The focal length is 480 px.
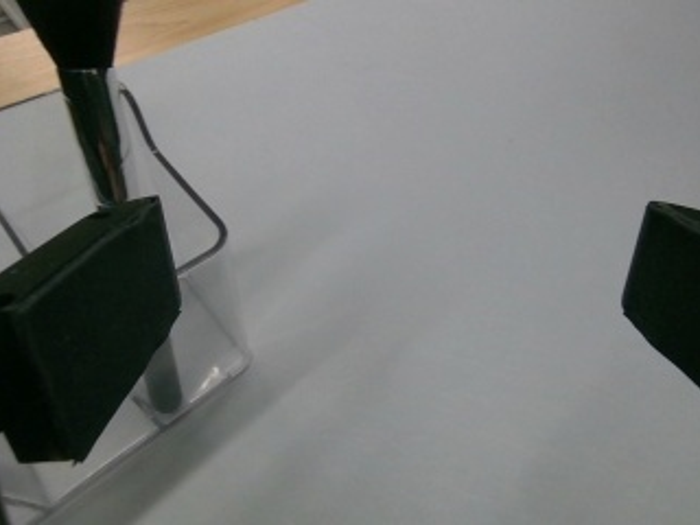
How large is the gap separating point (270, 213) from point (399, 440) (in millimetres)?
126

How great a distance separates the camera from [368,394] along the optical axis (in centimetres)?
19.4

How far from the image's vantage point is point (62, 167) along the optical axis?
24.8 cm

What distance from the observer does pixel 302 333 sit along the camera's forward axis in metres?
0.21

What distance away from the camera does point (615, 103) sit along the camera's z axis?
0.32 meters

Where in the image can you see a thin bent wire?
(222,232)

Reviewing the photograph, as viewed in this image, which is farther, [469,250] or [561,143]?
[561,143]

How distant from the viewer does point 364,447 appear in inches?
7.19

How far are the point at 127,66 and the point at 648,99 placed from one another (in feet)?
1.14

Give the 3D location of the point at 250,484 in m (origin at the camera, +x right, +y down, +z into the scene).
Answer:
(-0.036, 0.080, 0.173)

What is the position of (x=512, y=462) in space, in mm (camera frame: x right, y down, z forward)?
(64, 79, 183)

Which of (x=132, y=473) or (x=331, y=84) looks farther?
(x=331, y=84)

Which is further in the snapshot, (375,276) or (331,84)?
(331,84)

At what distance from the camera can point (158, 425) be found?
0.18 meters

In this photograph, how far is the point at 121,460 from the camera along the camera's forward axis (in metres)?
0.17

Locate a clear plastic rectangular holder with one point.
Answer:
(197, 329)

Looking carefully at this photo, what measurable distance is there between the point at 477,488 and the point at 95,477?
0.14 m

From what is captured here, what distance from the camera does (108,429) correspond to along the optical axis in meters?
0.18

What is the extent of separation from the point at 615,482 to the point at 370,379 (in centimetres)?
10.5
